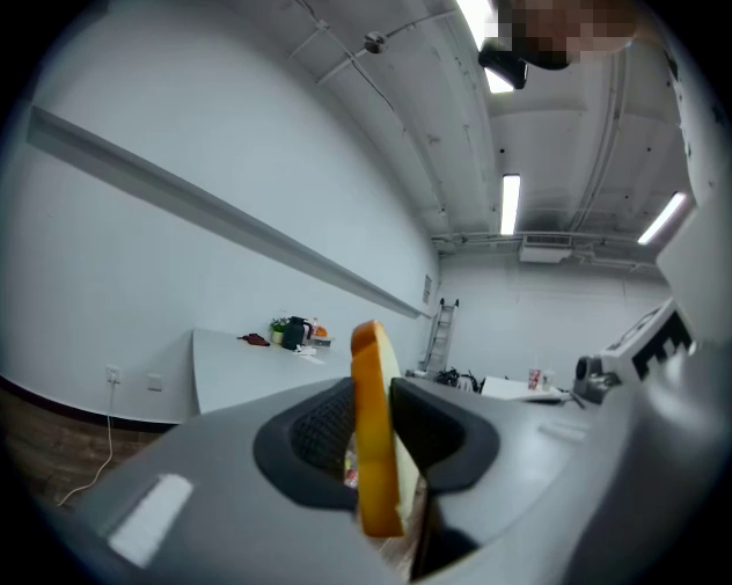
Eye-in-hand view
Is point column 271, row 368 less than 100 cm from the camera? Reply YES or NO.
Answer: YES.
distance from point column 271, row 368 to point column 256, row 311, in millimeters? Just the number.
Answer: 581
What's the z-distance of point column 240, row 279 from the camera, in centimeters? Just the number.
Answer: 97.6
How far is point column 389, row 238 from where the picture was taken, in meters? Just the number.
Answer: 2.108
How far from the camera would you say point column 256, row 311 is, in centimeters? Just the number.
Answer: 106.8
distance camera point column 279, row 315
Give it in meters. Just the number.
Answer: 1.209
